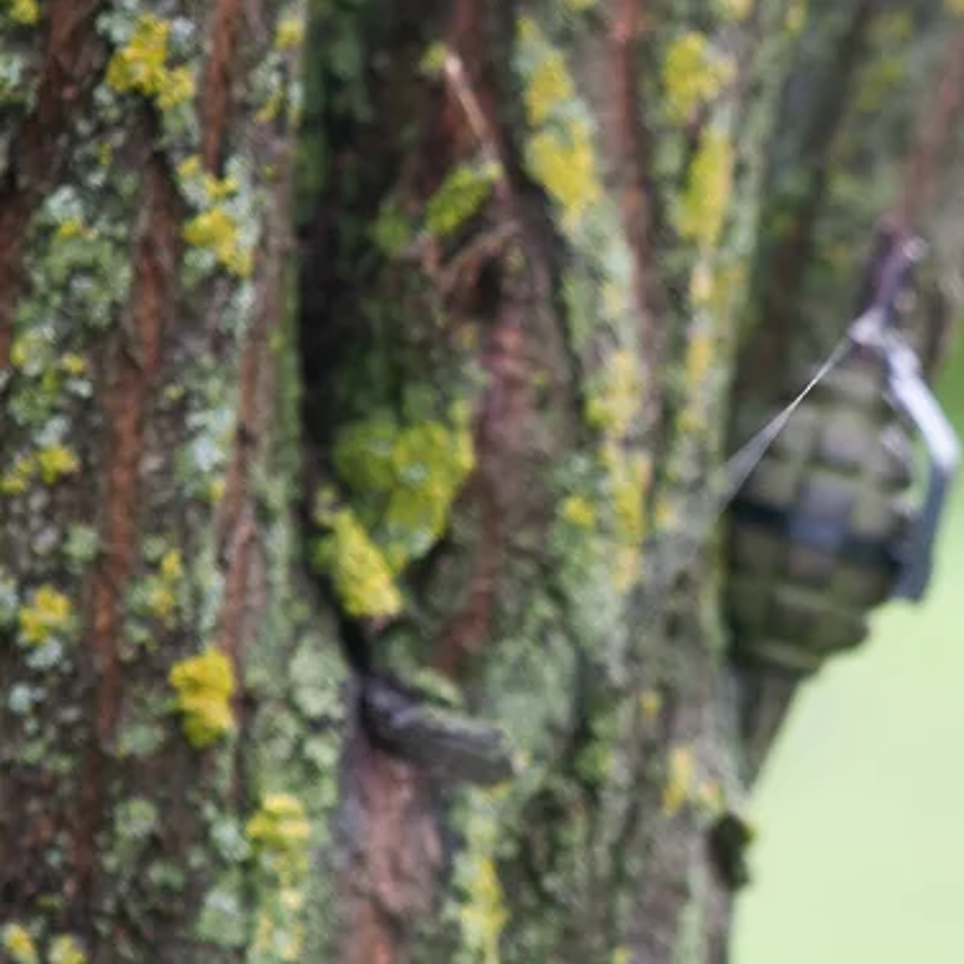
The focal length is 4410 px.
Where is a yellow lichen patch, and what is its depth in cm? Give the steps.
Position in the image: (403, 480)
Edge pixels: (380, 562), (460, 403)
Size in the image = sqrt((460 - 380)^2 + (562 - 403)^2) = 178 px
True size ≈ 4.5 cm
Distance = focal length * true size / size in the image = 4410 * 4.5 / 178 = 111.5 cm
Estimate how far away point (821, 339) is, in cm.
128.8
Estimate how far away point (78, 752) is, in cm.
107.0
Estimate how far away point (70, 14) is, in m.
1.026
